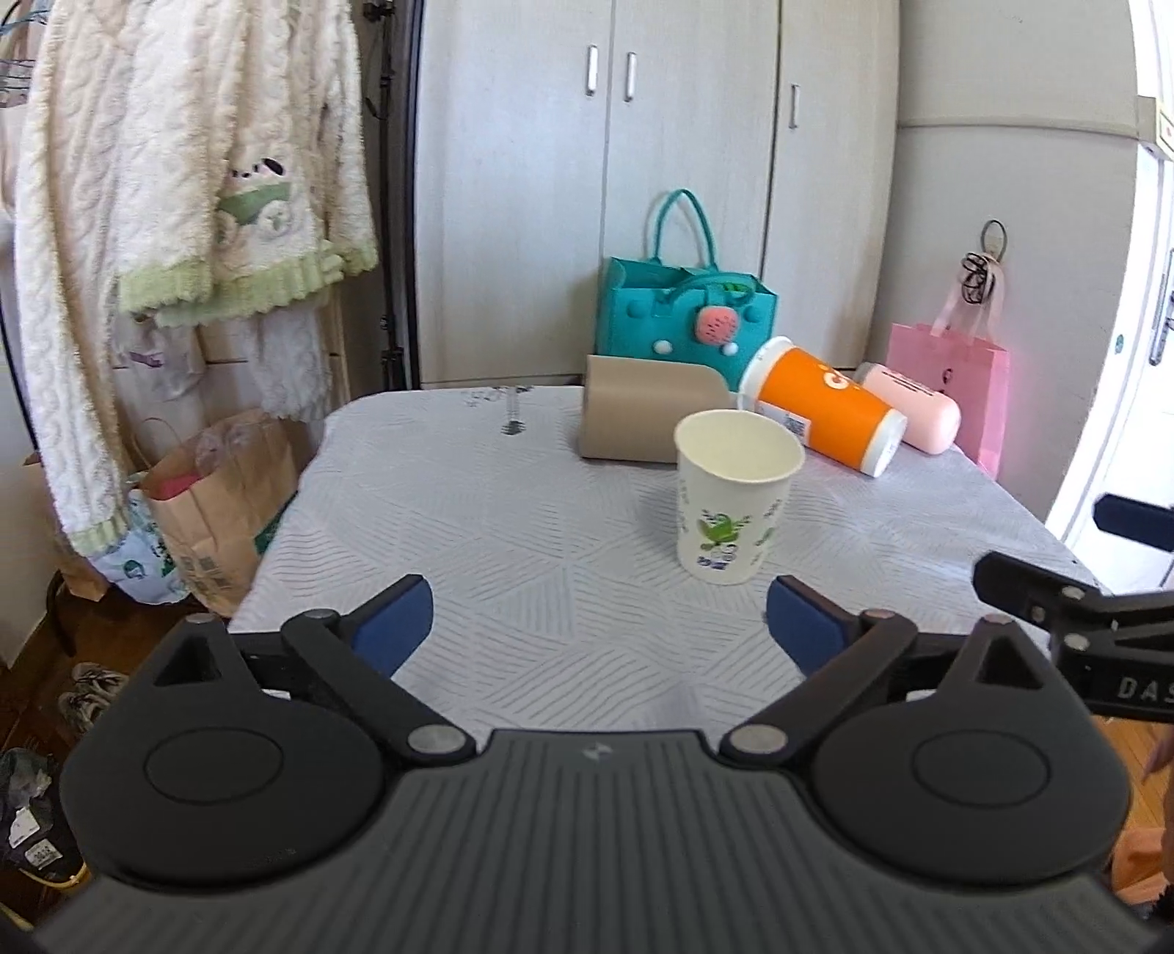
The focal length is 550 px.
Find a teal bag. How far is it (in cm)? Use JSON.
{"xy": [650, 303], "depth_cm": 83.0}
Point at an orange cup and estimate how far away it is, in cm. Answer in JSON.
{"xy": [789, 385], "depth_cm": 43.1}
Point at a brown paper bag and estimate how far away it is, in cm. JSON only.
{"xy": [218, 528], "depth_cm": 76.8}
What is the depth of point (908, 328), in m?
0.977
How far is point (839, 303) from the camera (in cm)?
115.0
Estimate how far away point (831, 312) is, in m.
1.156
